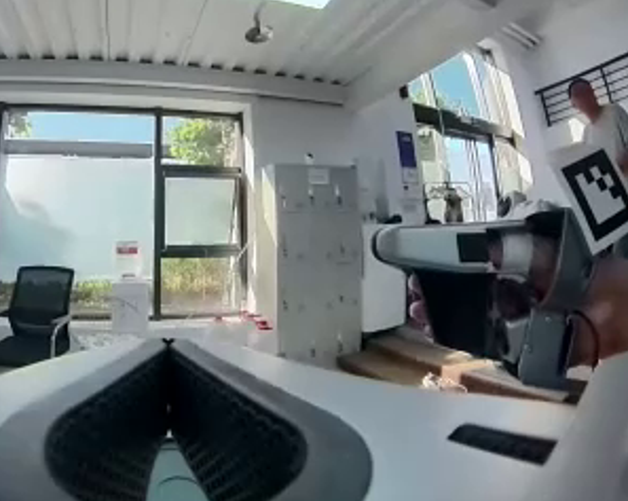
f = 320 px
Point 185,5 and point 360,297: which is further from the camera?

point 360,297

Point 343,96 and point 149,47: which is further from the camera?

point 343,96

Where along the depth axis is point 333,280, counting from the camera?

2.97m

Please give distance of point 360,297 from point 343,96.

2.14m

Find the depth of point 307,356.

2.87m

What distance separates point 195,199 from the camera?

2.98m

